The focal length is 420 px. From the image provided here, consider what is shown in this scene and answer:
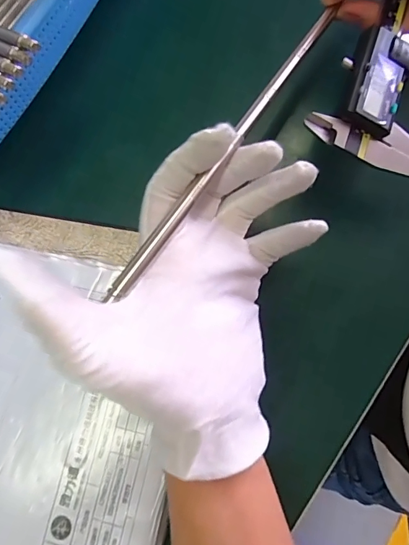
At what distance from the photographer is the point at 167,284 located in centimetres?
18.9

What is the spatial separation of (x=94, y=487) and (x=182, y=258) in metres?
0.14

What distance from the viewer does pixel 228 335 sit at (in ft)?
0.69

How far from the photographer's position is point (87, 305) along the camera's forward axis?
0.16 m

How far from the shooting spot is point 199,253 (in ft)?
0.66

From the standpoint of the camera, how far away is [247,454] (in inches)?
7.89

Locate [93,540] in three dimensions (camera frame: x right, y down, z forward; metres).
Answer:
(-0.057, 0.132, 0.246)

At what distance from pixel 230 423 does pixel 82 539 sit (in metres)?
0.11

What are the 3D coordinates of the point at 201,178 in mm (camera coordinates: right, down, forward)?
(-2, -46, 193)

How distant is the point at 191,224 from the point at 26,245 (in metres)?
0.14

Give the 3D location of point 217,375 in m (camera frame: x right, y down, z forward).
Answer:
(0.006, 0.041, 0.193)

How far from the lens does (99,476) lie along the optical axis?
0.812 ft

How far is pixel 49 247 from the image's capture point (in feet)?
0.92

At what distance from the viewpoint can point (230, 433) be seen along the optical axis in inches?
7.76

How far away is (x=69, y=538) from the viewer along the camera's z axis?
0.807 ft
